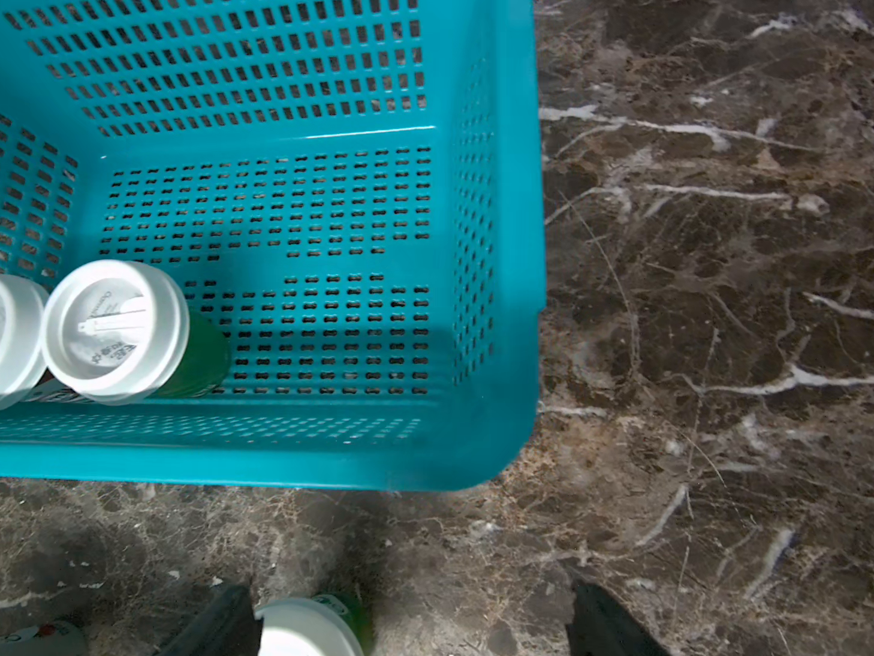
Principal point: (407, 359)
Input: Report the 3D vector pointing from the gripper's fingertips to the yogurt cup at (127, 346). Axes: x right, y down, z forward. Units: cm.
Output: -14.6, -6.2, 11.5
